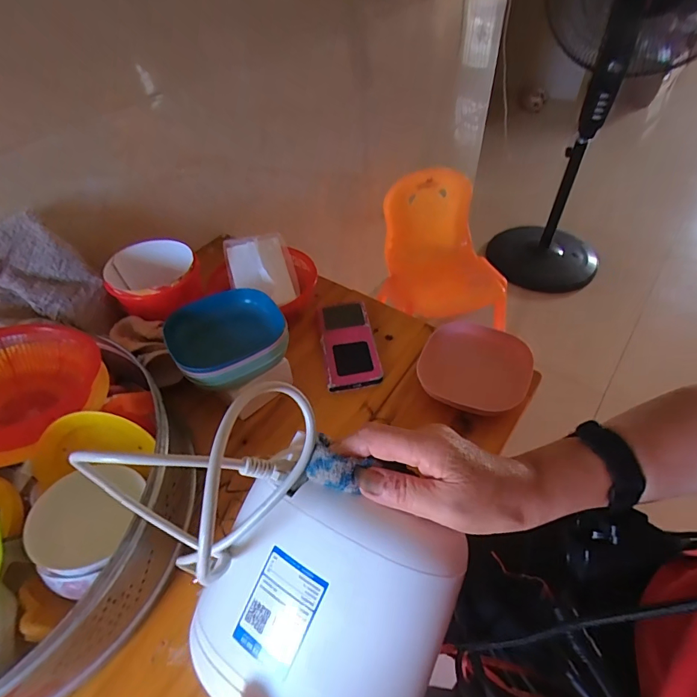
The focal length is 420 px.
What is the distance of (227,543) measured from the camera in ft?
1.01

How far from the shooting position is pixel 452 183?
112.3cm

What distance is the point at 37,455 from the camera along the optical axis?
0.43 m

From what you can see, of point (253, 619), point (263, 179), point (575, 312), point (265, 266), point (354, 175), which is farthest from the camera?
point (575, 312)

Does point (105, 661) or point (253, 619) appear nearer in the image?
point (253, 619)

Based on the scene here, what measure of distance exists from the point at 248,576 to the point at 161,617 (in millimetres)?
207

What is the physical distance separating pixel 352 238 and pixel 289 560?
1061 mm

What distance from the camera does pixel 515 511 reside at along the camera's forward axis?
0.888 feet

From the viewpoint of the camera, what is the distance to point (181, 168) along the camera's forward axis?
2.443 feet

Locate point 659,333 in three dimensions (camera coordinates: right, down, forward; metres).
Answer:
(1.168, -0.058, 1.585)

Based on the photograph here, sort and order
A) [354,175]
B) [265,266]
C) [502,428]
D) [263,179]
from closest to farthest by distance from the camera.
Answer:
[502,428] → [265,266] → [263,179] → [354,175]

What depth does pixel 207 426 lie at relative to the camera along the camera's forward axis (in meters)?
0.58

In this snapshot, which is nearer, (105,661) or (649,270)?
(105,661)

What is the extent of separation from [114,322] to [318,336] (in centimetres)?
30.6

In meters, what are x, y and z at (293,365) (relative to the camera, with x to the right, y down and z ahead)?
(-0.078, 0.024, 0.600)

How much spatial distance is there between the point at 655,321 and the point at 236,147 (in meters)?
1.60

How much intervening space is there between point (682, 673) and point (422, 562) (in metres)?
0.17

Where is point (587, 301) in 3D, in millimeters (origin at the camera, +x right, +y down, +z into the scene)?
(873, -171, 1544)

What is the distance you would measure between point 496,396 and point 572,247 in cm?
145.6

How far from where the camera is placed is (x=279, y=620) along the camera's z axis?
0.27 metres

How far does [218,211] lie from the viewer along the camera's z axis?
87.0 centimetres

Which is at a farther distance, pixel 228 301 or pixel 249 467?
pixel 228 301

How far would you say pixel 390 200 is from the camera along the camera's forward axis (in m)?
1.11
